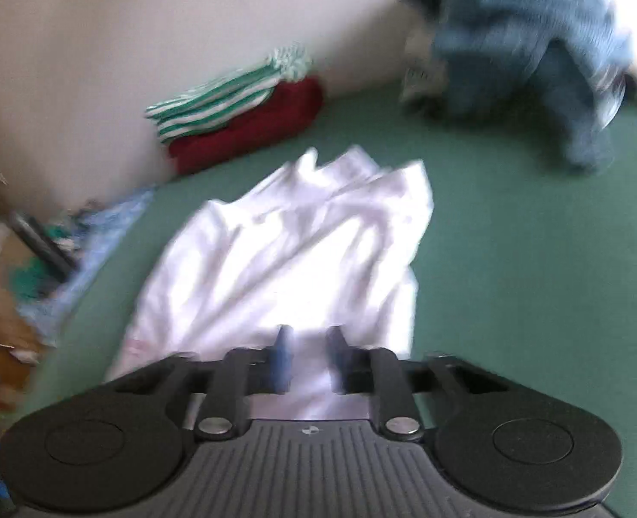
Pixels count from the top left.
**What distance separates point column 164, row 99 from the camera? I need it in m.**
Around 0.570 meters

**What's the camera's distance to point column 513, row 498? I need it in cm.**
Around 3.3 centimeters

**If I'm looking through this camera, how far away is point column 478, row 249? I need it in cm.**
Around 18.8 centimeters

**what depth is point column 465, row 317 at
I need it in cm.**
Around 16.2 centimeters

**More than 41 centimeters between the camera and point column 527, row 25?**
No

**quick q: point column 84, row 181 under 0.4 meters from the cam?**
No

